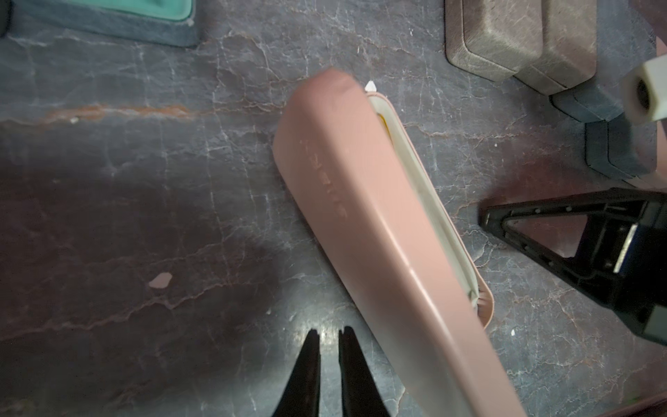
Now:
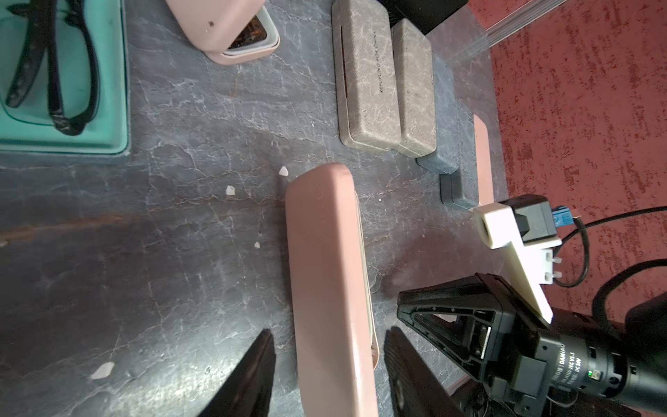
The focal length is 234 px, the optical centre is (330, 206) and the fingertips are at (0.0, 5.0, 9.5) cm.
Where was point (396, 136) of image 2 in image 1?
[535, 45]
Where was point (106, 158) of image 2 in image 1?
[168, 27]
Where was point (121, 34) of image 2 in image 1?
out of view
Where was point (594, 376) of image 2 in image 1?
out of view
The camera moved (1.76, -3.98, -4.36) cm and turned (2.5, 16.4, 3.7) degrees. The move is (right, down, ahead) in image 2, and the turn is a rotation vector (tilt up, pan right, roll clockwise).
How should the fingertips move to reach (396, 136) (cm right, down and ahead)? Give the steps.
In image 1: (535, 45)
Lens distortion: small
Corrected for the turn = (535, 45) rotated by (-2.5, -16.4, -3.7) degrees = (427, 76)
Shift in y = 76 - 136 = -60 px
Pixels from centre = 76 - 206 = -130 px
Depth = (focal length * move down - pixels from centre * move ahead) / shift = (234 * (-3.98) - (-130) * (-4.36)) / (-60) = (-931.32 - 566.8) / (-60) = -1498.12 / (-60) = 25.0 cm
Right of the camera ≈ 7.0 cm
Down from the camera ≈ -7.0 cm
From the fingertips = (right, down, depth) - fingertips = (7.0, -7.0, 25.0) - (0.0, 5.0, 9.5) = (7.0, -12.0, 15.5) cm
Between the fingers? no
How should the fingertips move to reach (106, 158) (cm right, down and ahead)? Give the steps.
In image 1: (168, 27)
Lens distortion: small
Corrected for the turn = (168, 27) rotated by (-2.5, -16.4, -3.7) degrees = (34, 7)
Shift in y = 7 - 158 = -151 px
Pixels from centre = 7 - 206 = -199 px
Depth = (focal length * move down - pixels from centre * move ahead) / shift = (234 * (-3.98) - (-199) * (-4.36)) / (-151) = (-931.32 - 867.64) / (-151) = -1798.96 / (-151) = 11.9 cm
Right of the camera = (x - centre x) * depth / focal length = (106 - 330) * 11.9 / 234 = -11.4 cm
Down from the camera = (y - centre y) * depth / focal length = (158 - 206) * 11.9 / 234 = -2.4 cm
From the fingertips = (right, down, depth) - fingertips = (-11.4, -2.4, 11.9) - (0.0, 5.0, 9.5) = (-11.4, -7.4, 2.4) cm
Between the fingers? no
